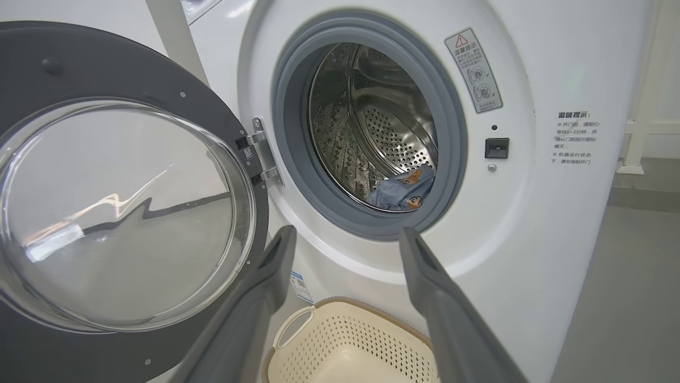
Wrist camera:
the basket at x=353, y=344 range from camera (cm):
55.1
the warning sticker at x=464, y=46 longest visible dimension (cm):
8.0
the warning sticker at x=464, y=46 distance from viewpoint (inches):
9.7
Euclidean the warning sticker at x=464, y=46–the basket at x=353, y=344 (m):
0.567
